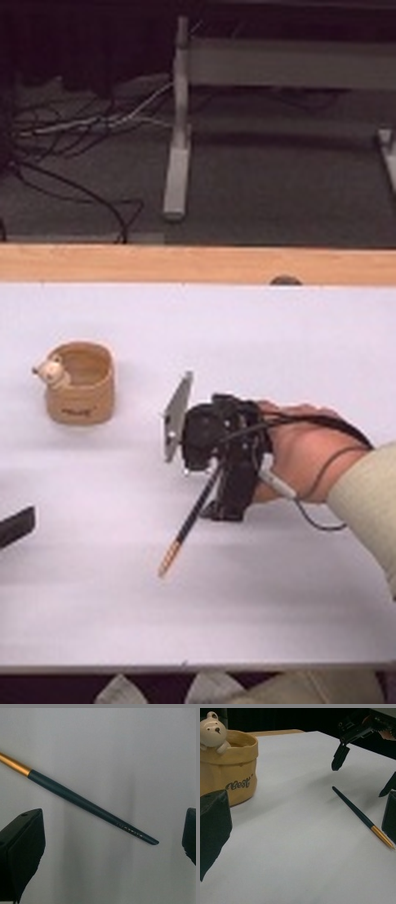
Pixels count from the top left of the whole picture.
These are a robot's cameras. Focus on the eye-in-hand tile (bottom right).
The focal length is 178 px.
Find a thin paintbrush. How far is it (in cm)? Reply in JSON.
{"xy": [360, 814], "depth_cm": 26.4}
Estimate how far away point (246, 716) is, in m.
2.248
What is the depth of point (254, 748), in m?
0.209
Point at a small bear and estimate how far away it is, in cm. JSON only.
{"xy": [209, 732], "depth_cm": 16.2}
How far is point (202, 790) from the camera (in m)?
0.204
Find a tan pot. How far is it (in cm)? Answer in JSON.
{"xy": [223, 769], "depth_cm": 19.3}
